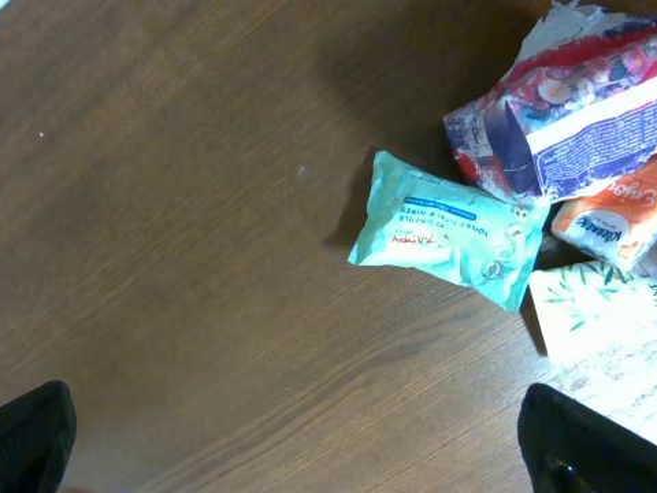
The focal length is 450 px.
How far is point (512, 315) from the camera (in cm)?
33.3
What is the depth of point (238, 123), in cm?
34.9
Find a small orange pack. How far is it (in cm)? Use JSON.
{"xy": [613, 223], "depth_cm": 28.0}
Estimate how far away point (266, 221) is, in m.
0.35
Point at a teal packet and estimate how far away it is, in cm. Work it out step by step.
Location: (440, 230)
Opposite edges: (367, 207), (534, 257)
Size in the image = sqrt((534 - 367)^2 + (257 - 207)^2) = 174 px
Physical size: about 11.7 cm
Distance = focal length * physical size / size in the image = 450 * 11.7 / 174 = 30.3 cm
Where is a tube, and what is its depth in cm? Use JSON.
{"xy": [598, 300], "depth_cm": 29.4}
